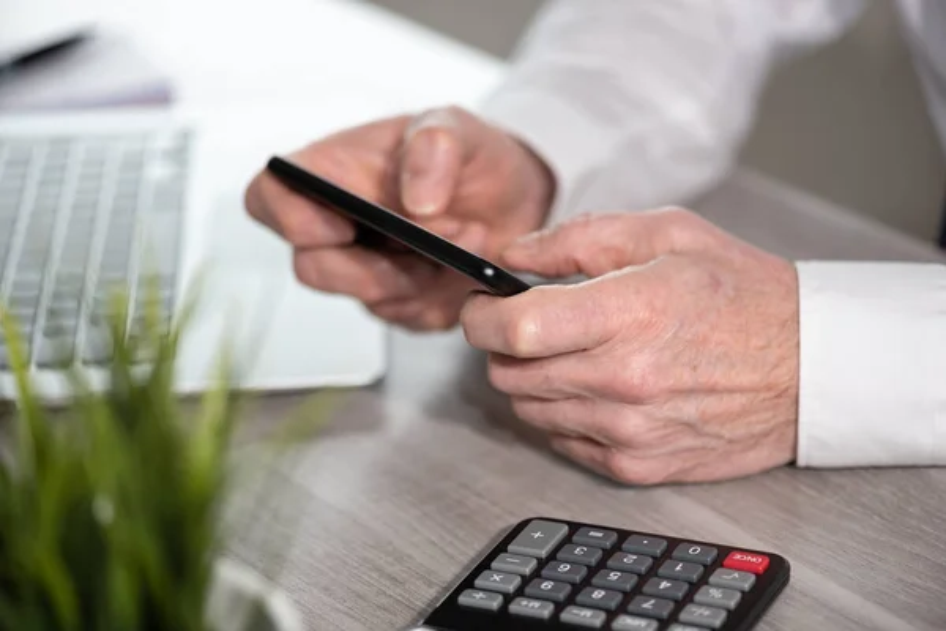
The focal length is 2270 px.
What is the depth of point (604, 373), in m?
0.92
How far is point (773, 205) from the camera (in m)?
1.18
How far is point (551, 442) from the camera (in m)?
0.96
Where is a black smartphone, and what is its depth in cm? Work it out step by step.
Pixel: (396, 229)
Edges: (267, 166), (525, 289)
Span in pixels = sqrt((525 - 267)**2 + (289 - 166)**2) = 286 px
True span ~ 11.5 cm
Depth = focal length * true span / span in pixels = 2270 * 11.5 / 286 = 91.3 cm
